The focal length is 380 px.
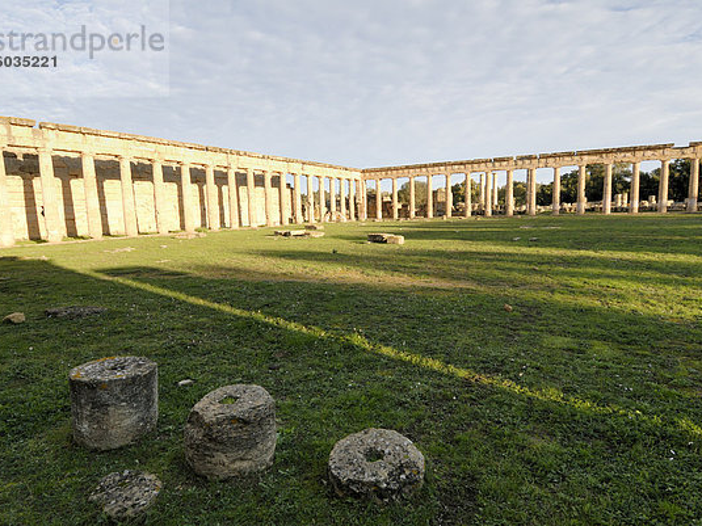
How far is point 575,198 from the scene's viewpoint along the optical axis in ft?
186

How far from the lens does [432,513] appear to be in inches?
104

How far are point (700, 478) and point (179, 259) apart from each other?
15.5 metres

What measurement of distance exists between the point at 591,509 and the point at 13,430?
504cm

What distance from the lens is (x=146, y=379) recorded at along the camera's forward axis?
11.9ft

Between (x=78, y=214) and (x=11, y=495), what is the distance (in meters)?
31.0

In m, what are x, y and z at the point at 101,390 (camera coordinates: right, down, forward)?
(-2.16, 1.11, 3.41)

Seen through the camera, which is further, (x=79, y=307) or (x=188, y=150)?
(x=188, y=150)

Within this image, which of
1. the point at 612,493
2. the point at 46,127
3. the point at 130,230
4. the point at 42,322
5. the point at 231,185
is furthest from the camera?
the point at 231,185

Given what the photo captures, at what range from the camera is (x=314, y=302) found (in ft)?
26.6

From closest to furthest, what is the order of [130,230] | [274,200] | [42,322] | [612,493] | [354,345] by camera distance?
[612,493] < [354,345] < [42,322] < [130,230] < [274,200]

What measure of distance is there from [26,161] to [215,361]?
1125 inches

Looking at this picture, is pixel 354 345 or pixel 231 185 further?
pixel 231 185

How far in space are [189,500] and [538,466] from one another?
2707 millimetres

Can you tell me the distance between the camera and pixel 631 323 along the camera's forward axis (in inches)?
244

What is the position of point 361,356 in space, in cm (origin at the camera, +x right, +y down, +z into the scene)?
(15, 128, 527)

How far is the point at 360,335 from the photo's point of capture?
19.9 ft

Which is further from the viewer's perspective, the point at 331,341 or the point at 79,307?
the point at 79,307

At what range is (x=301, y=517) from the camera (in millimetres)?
2663

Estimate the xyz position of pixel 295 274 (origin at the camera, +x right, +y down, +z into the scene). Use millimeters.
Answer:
(-1612, 350, 11373)

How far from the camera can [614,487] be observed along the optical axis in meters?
2.78

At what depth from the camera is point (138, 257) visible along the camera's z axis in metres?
15.7

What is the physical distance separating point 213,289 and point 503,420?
7624 mm
